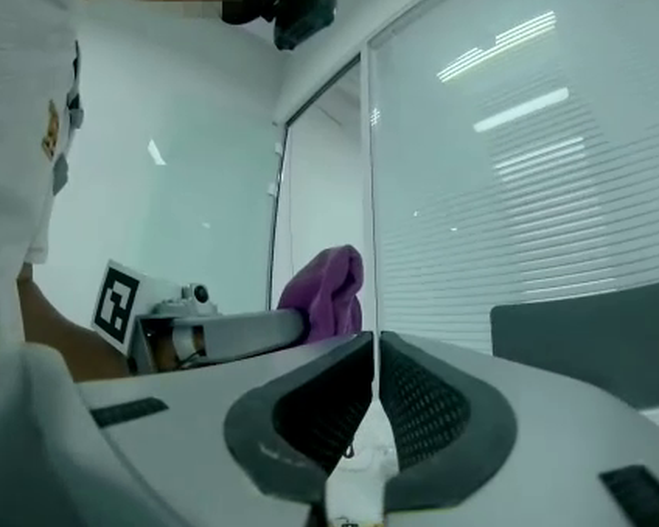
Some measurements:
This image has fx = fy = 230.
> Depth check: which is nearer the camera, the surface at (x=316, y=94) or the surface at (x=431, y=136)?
surface at (x=431, y=136)
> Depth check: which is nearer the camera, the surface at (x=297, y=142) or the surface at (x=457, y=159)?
surface at (x=457, y=159)
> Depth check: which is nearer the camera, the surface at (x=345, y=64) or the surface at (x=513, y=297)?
surface at (x=513, y=297)
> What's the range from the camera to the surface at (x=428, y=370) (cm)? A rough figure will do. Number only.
7
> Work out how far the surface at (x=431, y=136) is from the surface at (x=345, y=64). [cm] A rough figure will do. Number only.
92
